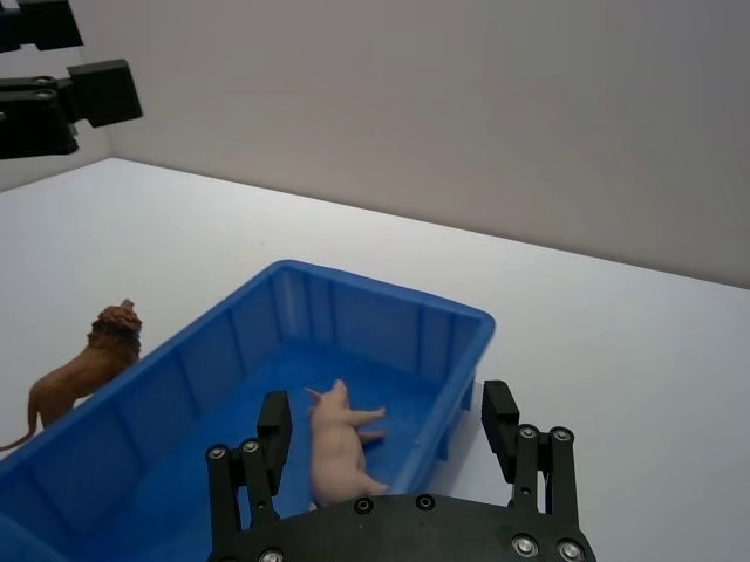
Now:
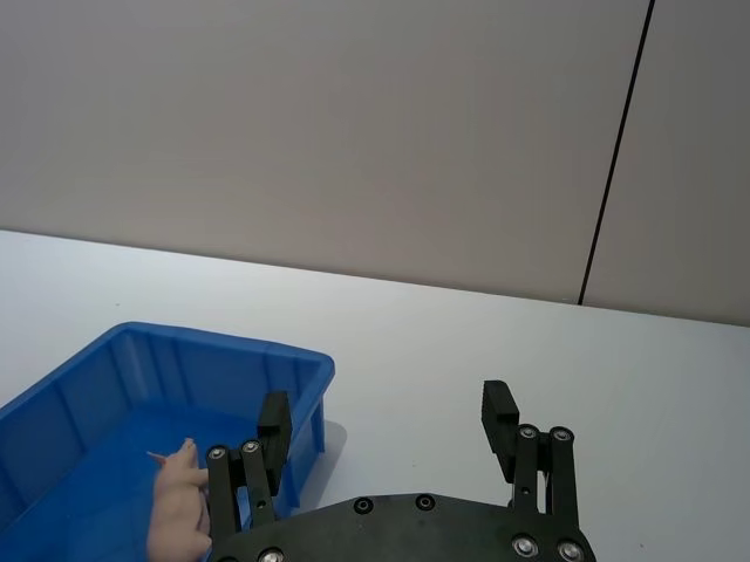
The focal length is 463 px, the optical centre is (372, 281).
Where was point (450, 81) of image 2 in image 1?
[642, 20]
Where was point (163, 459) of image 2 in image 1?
[319, 396]
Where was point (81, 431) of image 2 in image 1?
[243, 357]
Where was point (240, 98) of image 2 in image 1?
[396, 40]
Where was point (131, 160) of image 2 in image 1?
[279, 103]
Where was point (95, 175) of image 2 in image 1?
[244, 116]
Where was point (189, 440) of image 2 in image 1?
[340, 382]
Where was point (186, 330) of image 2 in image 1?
[342, 273]
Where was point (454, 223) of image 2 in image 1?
[615, 186]
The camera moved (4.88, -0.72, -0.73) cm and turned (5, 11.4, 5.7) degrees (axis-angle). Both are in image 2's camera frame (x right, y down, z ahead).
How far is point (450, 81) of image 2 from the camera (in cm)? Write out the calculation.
Same point in image 1: (642, 20)
Lens distortion: small
With the camera's turn undone = (642, 20) rotated by (-5, -11.4, -5.7) degrees = (501, 71)
Disparity in x = 501 − 450 = 51 px
Pixels from centre = 501 − 372 = 129 px
Depth = (focal length × move right − pixels from centre × move ahead) ÷ disparity = (463 × 4.88 − 129 × (-0.73)) ÷ 51 = (2259.44 − (-94.17)) ÷ 51 = 2353.61 ÷ 51 = 46.1 cm
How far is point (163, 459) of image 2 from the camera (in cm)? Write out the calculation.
Same point in image 1: (319, 396)
Lens distortion: small
With the camera's turn undone = (319, 396) rotated by (-5, -11.4, -5.7) degrees = (234, 456)
Disparity in x = 234 − 163 = 71 px
Pixels from centre = 234 − 372 = -138 px
Depth = (focal length × move right − pixels from centre × move ahead) ÷ disparity = (463 × 4.88 − (-138) × (-0.73)) ÷ 71 = (2259.44 − 100.74) ÷ 71 = 2158.7 ÷ 71 = 30.4 cm
